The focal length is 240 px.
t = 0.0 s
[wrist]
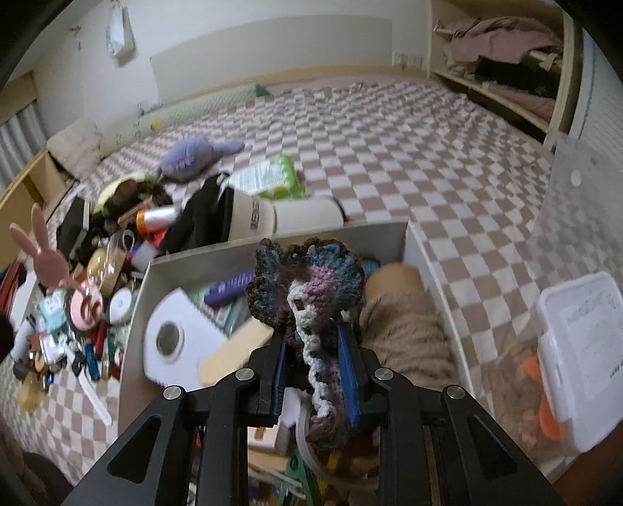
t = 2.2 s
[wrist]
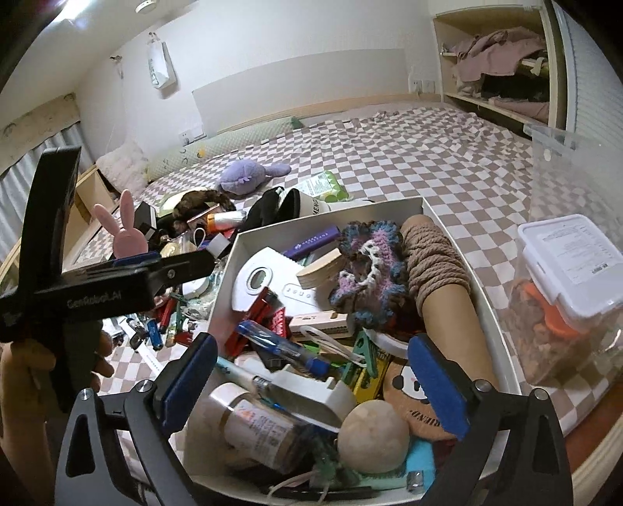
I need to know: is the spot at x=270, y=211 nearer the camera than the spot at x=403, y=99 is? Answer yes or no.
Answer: yes
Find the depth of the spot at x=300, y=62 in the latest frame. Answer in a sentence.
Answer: I'd estimate 0.889 m.
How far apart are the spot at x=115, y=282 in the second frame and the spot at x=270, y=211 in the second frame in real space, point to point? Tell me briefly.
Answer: Somewhere around 0.397 m.
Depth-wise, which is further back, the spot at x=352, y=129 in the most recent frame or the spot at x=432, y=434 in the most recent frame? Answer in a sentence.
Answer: It would be the spot at x=352, y=129 in the most recent frame.
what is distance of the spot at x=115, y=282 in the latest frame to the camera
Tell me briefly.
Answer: Depth: 0.085 m.
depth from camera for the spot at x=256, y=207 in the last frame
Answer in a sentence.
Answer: It's roughly 0.486 m from the lens.
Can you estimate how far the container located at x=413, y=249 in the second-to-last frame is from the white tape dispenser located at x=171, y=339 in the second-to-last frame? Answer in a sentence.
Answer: I get 0.219 m.
